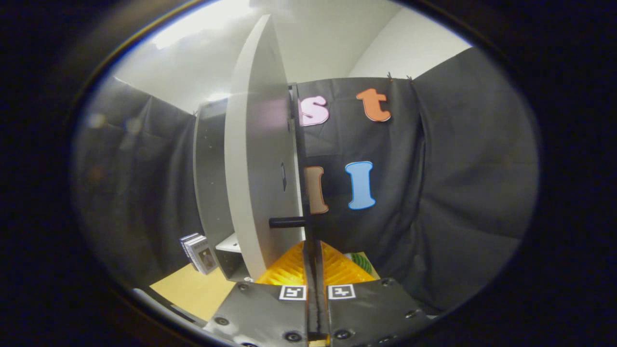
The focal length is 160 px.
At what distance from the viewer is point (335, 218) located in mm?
962

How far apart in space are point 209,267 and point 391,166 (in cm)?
127.6

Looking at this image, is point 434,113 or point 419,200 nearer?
point 434,113

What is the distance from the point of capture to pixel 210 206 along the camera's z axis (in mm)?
499

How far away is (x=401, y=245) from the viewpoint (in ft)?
3.024

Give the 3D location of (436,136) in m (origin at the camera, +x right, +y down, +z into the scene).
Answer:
(0.690, -0.279, 0.648)

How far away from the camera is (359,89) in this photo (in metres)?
0.828

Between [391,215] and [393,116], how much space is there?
704mm

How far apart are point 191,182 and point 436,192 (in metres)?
1.573

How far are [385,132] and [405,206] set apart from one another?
1.761 feet

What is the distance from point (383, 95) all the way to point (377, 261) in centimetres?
132.8

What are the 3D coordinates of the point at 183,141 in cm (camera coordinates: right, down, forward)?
(-91.9, -30.9, 81.0)

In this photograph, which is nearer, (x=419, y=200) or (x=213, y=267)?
(x=213, y=267)

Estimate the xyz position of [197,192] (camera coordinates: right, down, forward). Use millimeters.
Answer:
(-392, 50, 435)

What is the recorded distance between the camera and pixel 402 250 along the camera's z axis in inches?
36.21

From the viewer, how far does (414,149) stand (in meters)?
0.780

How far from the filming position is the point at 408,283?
0.811 m

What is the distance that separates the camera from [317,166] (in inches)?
36.62

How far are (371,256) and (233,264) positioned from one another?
90.1 centimetres

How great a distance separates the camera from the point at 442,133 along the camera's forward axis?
0.599 m

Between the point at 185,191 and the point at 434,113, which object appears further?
the point at 185,191
